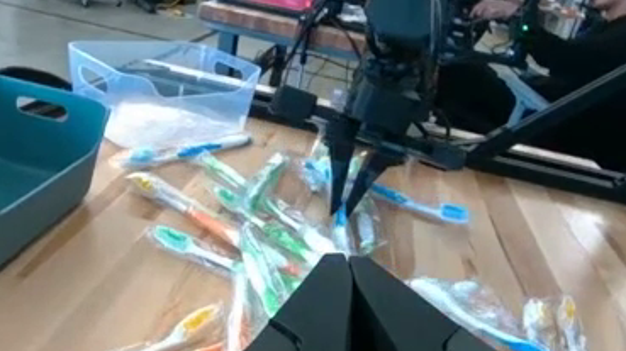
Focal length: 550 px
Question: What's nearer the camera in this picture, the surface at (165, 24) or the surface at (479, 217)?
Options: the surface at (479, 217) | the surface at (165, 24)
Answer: the surface at (479, 217)

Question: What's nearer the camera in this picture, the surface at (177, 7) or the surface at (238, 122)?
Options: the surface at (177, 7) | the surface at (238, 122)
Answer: the surface at (238, 122)

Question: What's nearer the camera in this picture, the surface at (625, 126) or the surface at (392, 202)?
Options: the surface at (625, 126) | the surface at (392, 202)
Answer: the surface at (392, 202)

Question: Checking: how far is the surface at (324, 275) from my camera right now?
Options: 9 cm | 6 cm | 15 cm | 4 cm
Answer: 9 cm

